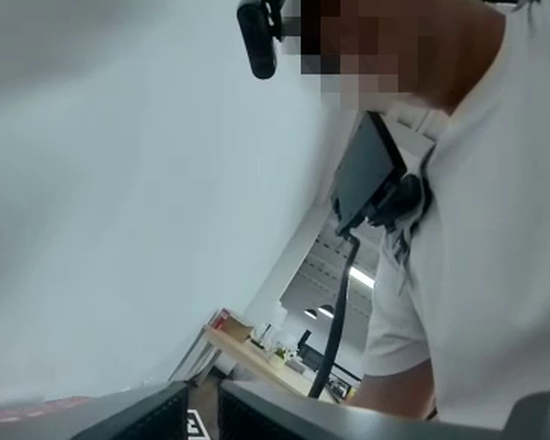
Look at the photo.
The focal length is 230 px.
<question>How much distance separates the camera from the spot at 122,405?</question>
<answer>approx. 53 mm</answer>
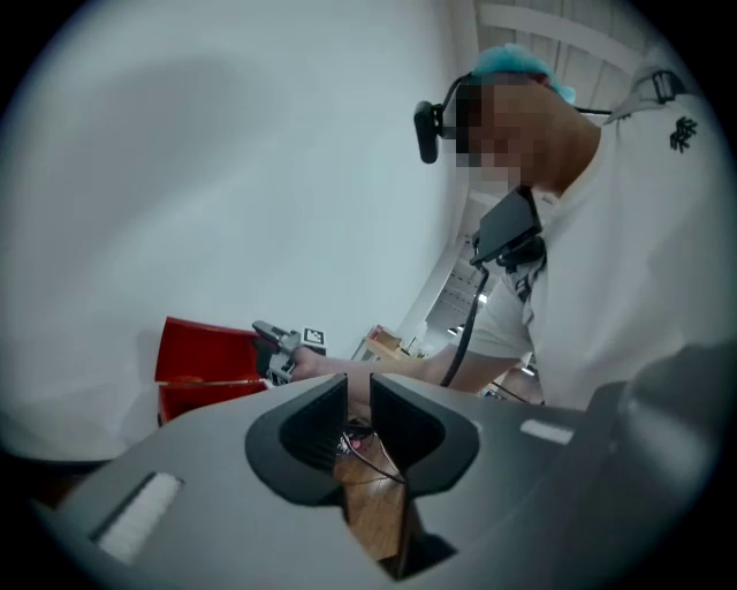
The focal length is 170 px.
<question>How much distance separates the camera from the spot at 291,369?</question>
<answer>approx. 347 mm</answer>
